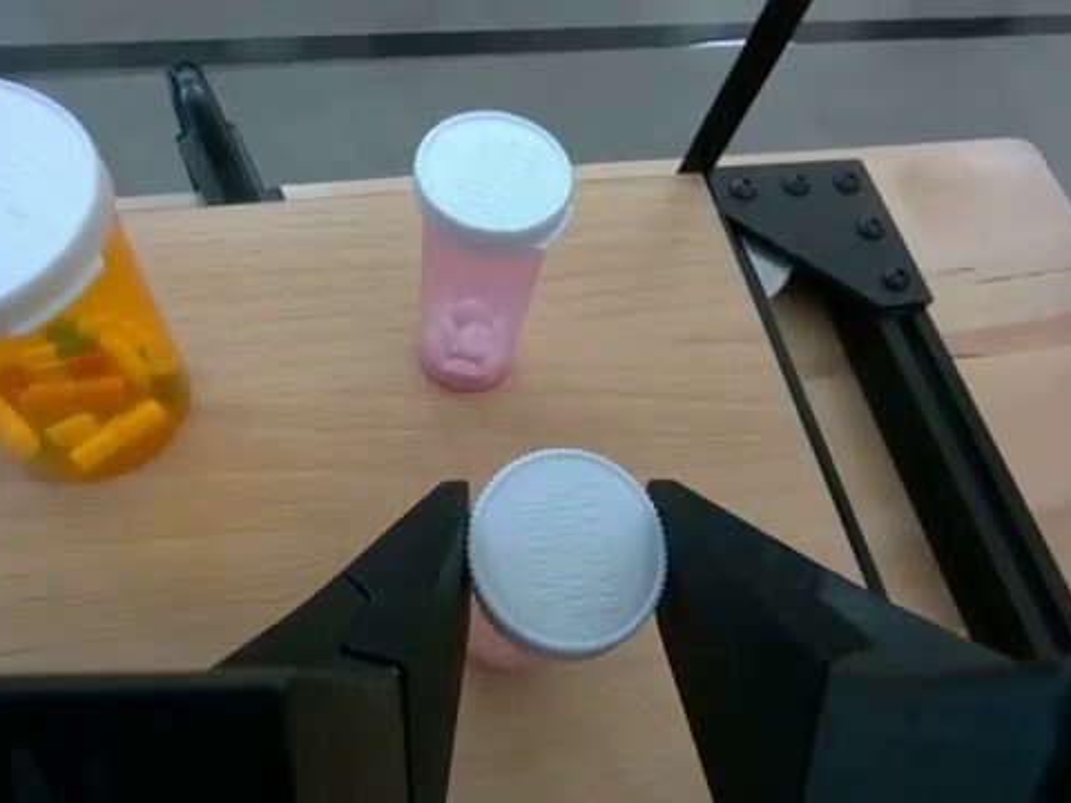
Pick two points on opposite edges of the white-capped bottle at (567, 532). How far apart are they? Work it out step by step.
Physical size: about 2.7 cm
Edges: (567, 449), (567, 659)
Size in the image = 659 - 449 = 210 px
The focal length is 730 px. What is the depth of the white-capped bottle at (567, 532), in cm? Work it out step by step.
Distance = focal length * physical size / size in the image = 730 * 2.7 / 210 = 9.4 cm
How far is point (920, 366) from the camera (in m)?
0.229
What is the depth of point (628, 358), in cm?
18.0
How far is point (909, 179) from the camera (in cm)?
28.8
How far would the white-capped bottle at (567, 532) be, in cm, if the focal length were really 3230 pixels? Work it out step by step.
Distance = focal length * physical size / size in the image = 3230 * 2.7 / 210 = 41.5 cm
